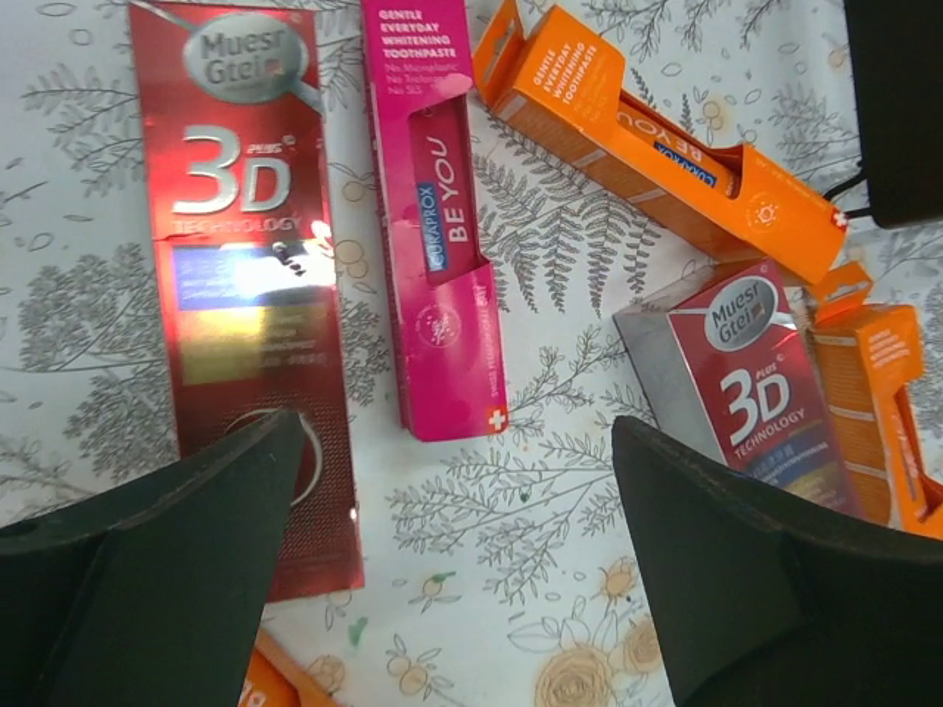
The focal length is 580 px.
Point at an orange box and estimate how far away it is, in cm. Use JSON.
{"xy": [551, 84], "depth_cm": 21.4}
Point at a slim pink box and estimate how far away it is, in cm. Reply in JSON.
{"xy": [444, 298], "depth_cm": 20.6}
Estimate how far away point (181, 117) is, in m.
0.18
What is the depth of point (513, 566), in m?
0.26
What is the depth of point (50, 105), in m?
0.20
